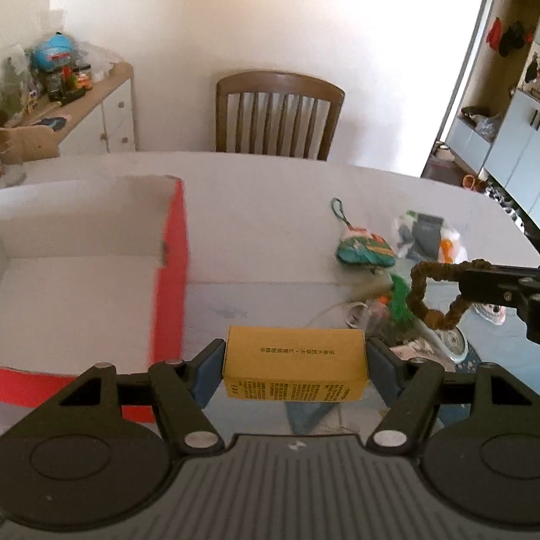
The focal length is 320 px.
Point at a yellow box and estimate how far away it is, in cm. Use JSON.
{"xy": [269, 364], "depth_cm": 13.7}
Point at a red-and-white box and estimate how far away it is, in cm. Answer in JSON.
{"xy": [71, 275], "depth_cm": 31.2}
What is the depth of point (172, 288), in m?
0.254
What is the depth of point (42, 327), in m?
0.261
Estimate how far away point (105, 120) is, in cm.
72.0
